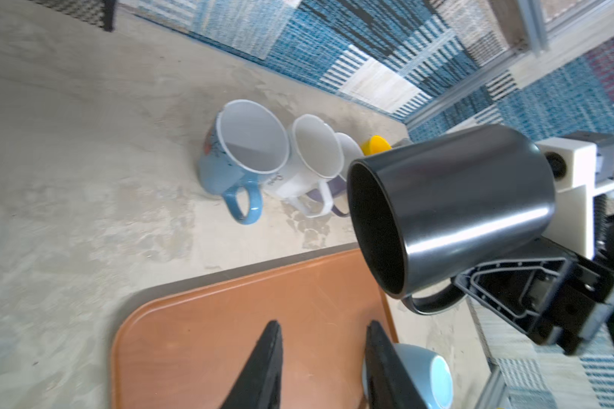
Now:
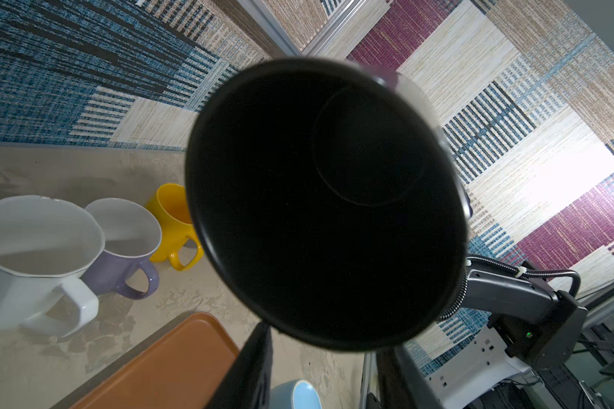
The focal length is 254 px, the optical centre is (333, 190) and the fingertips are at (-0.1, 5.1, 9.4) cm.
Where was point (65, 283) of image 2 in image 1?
[320, 182]
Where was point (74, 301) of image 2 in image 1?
[322, 197]
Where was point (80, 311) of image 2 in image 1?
[323, 205]
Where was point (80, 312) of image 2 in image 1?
[323, 206]
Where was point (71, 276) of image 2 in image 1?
[325, 179]
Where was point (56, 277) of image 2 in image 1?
[319, 176]
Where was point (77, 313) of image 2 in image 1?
[320, 206]
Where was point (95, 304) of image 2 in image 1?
[331, 205]
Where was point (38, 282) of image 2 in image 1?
[311, 175]
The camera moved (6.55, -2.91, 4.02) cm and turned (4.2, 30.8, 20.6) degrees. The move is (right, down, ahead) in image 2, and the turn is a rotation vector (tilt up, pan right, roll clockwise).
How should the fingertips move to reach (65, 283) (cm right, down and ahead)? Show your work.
Match in image 1: (320, 182)
Lens distortion: small
Without the rotation = (320, 182) rotated by (-4.2, -30.8, -20.6) degrees = (168, 235)
Disparity in x = 168 − 65 = 103 px
Pixels from centre = 168 − 333 = -165 px
Depth = (focal length × move right − pixels from centre × move ahead) ÷ disparity = (254 × 6.55 − (-165) × 4.02) ÷ 103 = (1663.7 − (-663.3)) ÷ 103 = 2327 ÷ 103 = 22.6 cm
Right of the camera ≈ -23.9 cm
Down from the camera ≈ 7.8 cm
Offset = (right, down, depth) − fingertips = (-23.9, 7.8, 22.6) − (-0.1, 5.1, 9.4) = (-23.8, 2.7, 13.2) cm
Between the fingers? no
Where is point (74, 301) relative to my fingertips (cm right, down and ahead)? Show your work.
Match in image 1: (322, 197)
Lens distortion: small
Without the rotation = (322, 197) rotated by (-4.2, -30.8, -20.6) degrees = (177, 251)
Disparity in x = 177 − 74 = 103 px
Pixels from centre = 177 − 333 = -156 px
Depth = (focal length × move right − pixels from centre × move ahead) ÷ disparity = (254 × 6.55 − (-156) × 4.02) ÷ 103 = (1663.7 − (-627.12)) ÷ 103 = 2290.82 ÷ 103 = 22.2 cm
Right of the camera ≈ -22.6 cm
Down from the camera ≈ 9.1 cm
Offset = (right, down, depth) − fingertips = (-22.6, 9.1, 22.2) − (-0.1, 5.1, 9.4) = (-22.5, 4.0, 12.8) cm
Between the fingers? no
